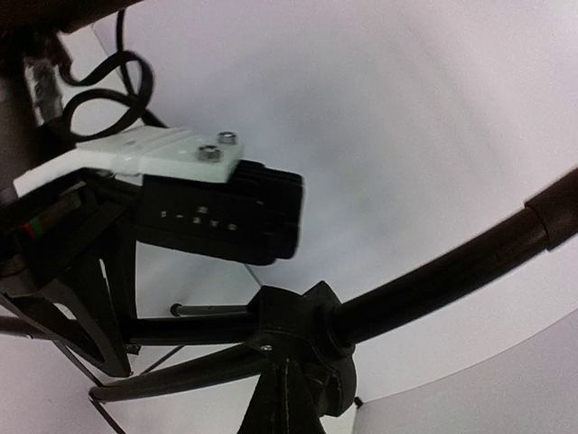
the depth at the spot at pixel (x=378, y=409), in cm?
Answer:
Roughly 62.8 centimeters
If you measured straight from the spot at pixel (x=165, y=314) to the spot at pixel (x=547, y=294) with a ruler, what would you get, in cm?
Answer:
Roughly 70.1 centimeters
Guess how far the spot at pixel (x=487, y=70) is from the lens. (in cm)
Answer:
Roughly 38.8 centimeters
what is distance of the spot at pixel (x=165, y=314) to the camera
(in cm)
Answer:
Roughly 38.8 centimeters
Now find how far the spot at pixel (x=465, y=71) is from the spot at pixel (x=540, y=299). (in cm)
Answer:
Roughly 46.7 centimeters
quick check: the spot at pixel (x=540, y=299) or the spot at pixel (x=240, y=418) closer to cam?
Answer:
The spot at pixel (x=240, y=418)
